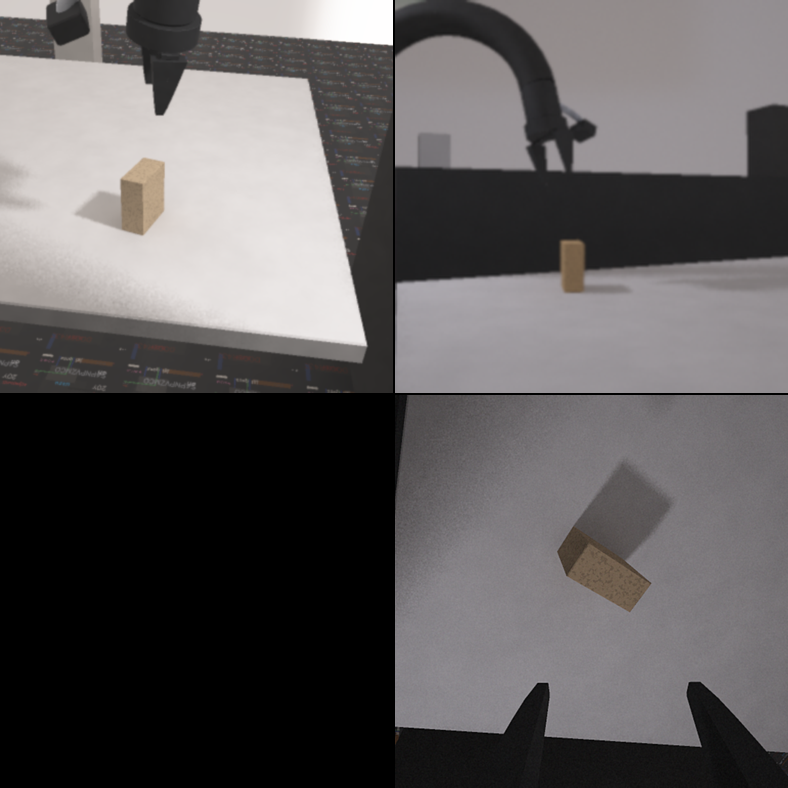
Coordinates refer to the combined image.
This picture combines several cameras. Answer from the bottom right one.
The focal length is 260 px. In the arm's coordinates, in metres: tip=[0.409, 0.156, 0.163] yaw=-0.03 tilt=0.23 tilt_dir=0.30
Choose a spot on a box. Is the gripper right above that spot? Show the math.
Box: at (601, 570)
Where the gripper would land: (565, 564)
Gap right in the picture: about 0.020 m
Gap up in the picture: about 0.019 m, ignoring height (the point only appears below the landing spot because of the viewpoint)
Picture right, in the arm's axes = (cos(yaw), sin(yaw)) = (cos(-0.03), sin(-0.03)) = (1.000, -0.030)
Picture up, in the arm's axes = (-sin(yaw), cos(yaw)) = (0.030, 1.000)
Move = gap right * picture right + gap up * picture up = 0.020 * (1.000, -0.030) + 0.019 * (0.030, 1.000) = (0.021, 0.018) m
New position = tip + move = (0.409, 0.156) + (0.021, 0.018) = (0.430, 0.174) m
Length of the move = sqrt(0.021^2 + 0.018^2) = 0.028 m
Lined up (within 0.02 m)? 0.028 >= 0.02, so no
